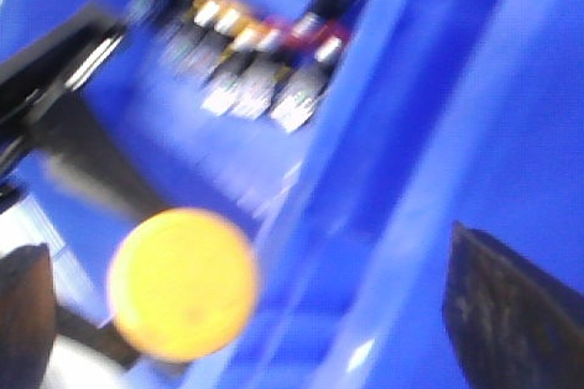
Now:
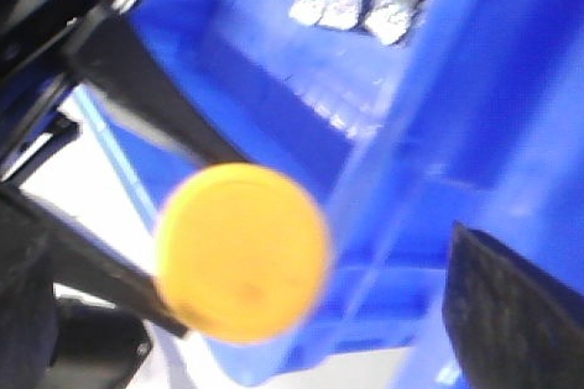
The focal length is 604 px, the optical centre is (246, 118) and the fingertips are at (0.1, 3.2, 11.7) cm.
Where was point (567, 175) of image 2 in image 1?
[443, 216]
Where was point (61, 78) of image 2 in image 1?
[15, 145]
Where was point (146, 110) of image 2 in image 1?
[96, 170]
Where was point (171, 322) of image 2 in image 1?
[120, 352]
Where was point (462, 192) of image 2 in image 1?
[356, 250]
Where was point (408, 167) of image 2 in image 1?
[314, 226]
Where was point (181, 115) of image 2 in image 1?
[126, 175]
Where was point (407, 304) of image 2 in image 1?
[314, 356]
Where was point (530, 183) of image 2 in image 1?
[414, 225]
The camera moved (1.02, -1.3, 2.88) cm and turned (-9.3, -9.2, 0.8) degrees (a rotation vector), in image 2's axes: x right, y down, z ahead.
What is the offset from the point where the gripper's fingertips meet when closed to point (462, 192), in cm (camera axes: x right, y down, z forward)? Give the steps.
Match in image 1: (356, 250)
Lens distortion: small
Corrected for the turn = (356, 250) rotated by (9.3, 9.2, -0.8) degrees = (458, 151)
Parallax in y = 151 - 192 = -41 px
Pixels from centre = 151 - 118 = 33 px
Depth = (focal length · move down - pixels from centre · move ahead) / parallax = (604 · (-1.3) - 33 · 2.88) / (-41) = (-785.2 - 95.04) / (-41) = -880.24 / (-41) = 21.5 cm
Right of the camera = (x - centre x) · depth / focal length = (462 - 246) · 21.5 / 604 = 7.7 cm
Down from the camera = (y - centre y) · depth / focal length = (192 - 118) · 21.5 / 604 = 2.6 cm
Offset = (right, down, depth) - fingertips = (7.7, 2.6, 21.5) - (0.1, 3.2, 11.7) = (7.6, -0.6, 9.8) cm
Between the fingers? no
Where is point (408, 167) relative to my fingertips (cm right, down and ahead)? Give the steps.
Match in image 1: (314, 226)
Lens distortion: small
Corrected for the turn = (314, 226) rotated by (9.3, 9.2, -0.8) degrees = (414, 127)
Parallax in y = 127 - 167 = -40 px
Pixels from centre = 127 - 118 = 9 px
Depth = (focal length · move down - pixels from centre · move ahead) / parallax = (604 · (-1.3) - 9 · 2.88) / (-40) = (-785.2 - 25.92) / (-40) = -811.12 / (-40) = 20.3 cm
Right of the camera = (x - centre x) · depth / focal length = (408 - 246) · 20.3 / 604 = 5.4 cm
Down from the camera = (y - centre y) · depth / focal length = (167 - 118) · 20.3 / 604 = 1.6 cm
Offset = (right, down, depth) - fingertips = (5.4, 1.6, 20.3) - (0.1, 3.2, 11.7) = (5.3, -1.6, 8.6) cm
Between the fingers? no
